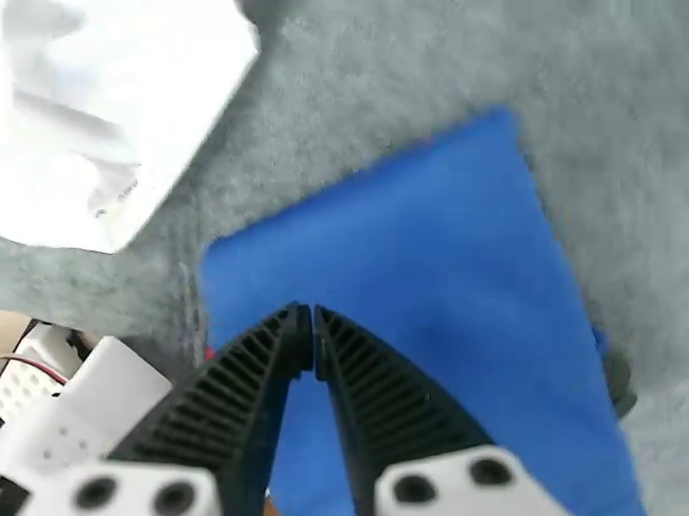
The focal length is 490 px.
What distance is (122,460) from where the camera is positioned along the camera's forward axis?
80 mm

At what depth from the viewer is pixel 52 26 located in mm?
187

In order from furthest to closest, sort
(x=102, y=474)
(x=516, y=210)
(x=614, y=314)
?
(x=614, y=314) → (x=516, y=210) → (x=102, y=474)

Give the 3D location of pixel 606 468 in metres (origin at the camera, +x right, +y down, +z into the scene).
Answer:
(0.114, 0.092, 0.208)

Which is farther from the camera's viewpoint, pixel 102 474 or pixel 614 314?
pixel 614 314

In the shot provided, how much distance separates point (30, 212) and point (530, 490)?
225 millimetres

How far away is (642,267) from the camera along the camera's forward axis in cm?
22.9

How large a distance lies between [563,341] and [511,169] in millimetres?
74

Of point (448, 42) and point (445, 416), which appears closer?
point (445, 416)

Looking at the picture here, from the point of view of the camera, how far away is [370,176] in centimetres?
19.1

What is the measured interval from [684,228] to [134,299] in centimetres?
25.7

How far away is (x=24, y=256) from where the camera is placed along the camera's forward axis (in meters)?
0.226

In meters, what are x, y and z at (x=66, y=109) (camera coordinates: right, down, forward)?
(-0.111, -0.058, 0.201)

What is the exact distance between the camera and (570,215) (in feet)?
0.725

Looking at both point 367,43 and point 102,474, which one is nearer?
point 102,474

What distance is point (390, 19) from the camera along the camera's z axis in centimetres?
18.4

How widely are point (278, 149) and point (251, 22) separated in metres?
0.049

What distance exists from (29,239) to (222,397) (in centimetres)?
17.4

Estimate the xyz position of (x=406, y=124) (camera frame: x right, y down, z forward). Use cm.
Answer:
(2.8, -5.2, 20.1)

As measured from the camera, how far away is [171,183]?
8.37 inches

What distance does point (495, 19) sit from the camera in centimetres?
18.4

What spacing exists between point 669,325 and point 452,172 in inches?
5.93

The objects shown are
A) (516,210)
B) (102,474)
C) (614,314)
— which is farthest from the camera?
(614,314)
